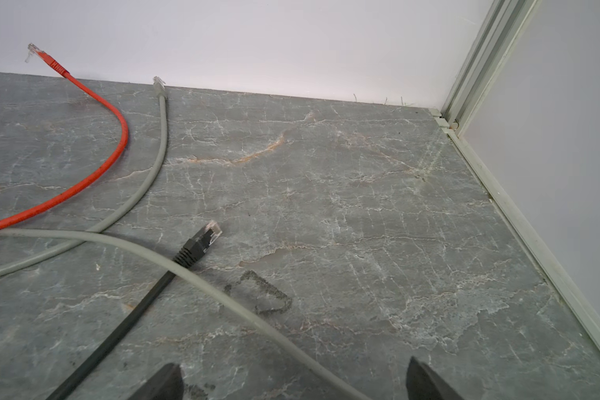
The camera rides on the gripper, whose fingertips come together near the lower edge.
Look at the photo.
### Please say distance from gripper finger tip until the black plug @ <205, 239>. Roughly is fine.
That's about 128 millimetres.

